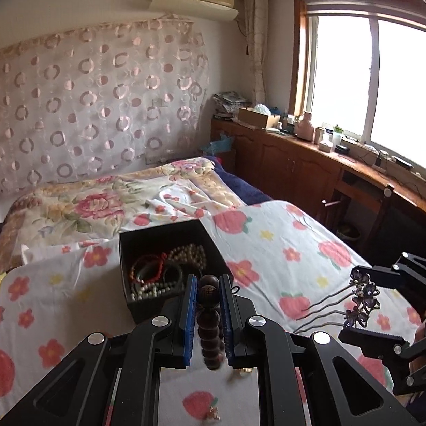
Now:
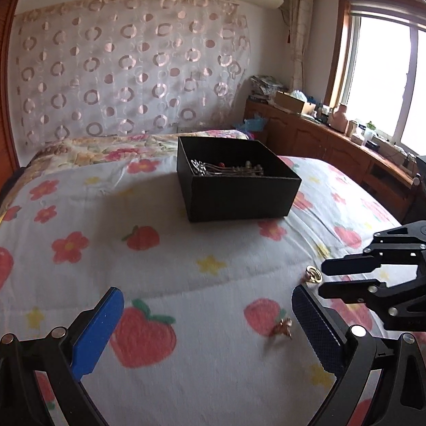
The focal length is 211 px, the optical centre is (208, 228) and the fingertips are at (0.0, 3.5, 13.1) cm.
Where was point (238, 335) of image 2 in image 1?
[179, 419]
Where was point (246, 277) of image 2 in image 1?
[184, 375]
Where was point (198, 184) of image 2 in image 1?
[133, 306]
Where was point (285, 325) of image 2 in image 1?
[215, 413]
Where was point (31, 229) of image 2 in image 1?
[18, 332]
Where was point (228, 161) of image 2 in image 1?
[172, 244]
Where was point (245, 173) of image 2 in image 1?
[185, 264]
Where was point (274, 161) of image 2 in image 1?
[212, 250]
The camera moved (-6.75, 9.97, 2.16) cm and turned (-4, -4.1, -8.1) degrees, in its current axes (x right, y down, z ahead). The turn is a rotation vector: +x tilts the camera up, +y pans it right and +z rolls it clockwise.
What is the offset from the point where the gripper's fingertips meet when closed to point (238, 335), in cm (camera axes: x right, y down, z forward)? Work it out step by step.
In image 1: (179, 419)
Lens distortion: too large to triangulate
Depth ≈ 13.9 cm
Right of the camera ≈ 2.2 cm
Down from the camera ≈ 7.8 cm
Offset = (right, down, depth) - fingertips = (2.2, 7.8, 13.9) - (0.0, 3.5, 13.1) = (2.2, 4.3, 0.8) cm
Would closing now pinch that exact spot? no
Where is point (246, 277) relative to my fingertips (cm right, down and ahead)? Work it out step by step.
In image 1: (184, 375)
Lens distortion: too large to triangulate
Depth ≈ 18.1 cm
Right of the camera ≈ 3.4 cm
Down from the camera ≈ 4.4 cm
Offset = (right, down, depth) - fingertips = (3.4, 4.4, 18.1) - (0.0, 3.5, 13.1) = (3.4, 0.9, 5.0) cm
Would closing now pinch that exact spot? no
